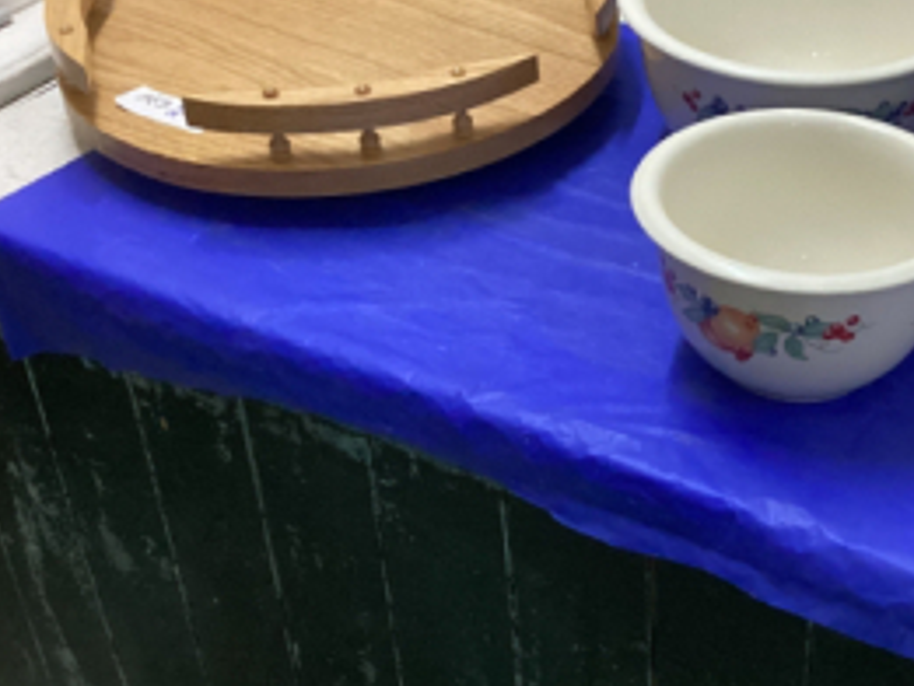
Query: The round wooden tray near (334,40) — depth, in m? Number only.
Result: 1.20
